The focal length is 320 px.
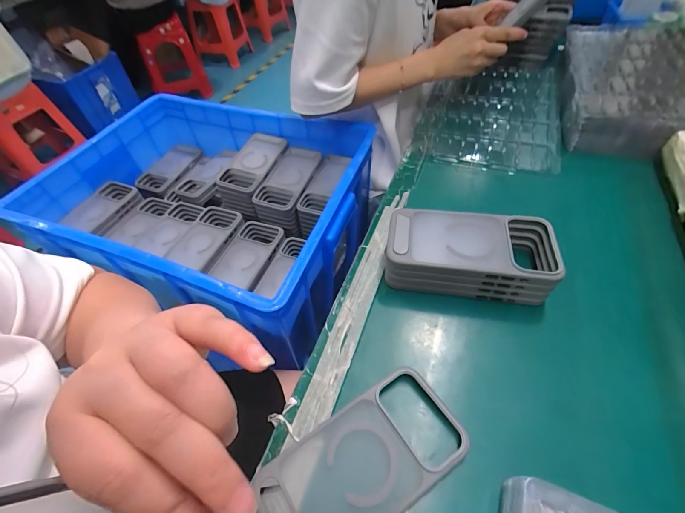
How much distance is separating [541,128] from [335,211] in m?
0.37

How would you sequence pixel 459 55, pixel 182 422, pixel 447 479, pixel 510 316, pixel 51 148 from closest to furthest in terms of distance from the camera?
pixel 182 422
pixel 447 479
pixel 510 316
pixel 459 55
pixel 51 148

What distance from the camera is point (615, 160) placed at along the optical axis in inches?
18.52

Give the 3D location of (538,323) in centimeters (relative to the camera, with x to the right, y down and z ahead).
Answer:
(19.5, 6.7, 33.8)

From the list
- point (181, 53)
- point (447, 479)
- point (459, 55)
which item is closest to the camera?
point (447, 479)

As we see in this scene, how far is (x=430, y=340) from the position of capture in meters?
0.34

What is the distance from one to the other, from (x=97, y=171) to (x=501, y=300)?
75.8 cm

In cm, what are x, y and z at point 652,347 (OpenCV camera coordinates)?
(28.3, 8.3, 31.4)

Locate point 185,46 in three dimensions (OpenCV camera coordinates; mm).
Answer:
(-964, -1294, 1906)

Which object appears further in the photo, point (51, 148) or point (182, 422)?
point (51, 148)

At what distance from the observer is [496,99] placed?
608 mm

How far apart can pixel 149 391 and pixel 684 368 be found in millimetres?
412

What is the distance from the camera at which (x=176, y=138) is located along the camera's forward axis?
0.78 m

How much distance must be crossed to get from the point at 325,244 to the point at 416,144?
0.766 feet

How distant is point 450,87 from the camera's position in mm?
648

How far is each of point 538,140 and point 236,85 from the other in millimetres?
2574

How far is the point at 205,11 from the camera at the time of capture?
86.11 inches

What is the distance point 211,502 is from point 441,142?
54.3 centimetres

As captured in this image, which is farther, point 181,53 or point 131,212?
point 181,53

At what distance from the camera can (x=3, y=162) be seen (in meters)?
1.51

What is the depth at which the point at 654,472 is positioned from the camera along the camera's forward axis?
25.6 cm

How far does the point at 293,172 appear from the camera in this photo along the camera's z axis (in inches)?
24.16

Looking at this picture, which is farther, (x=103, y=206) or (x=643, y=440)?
(x=103, y=206)
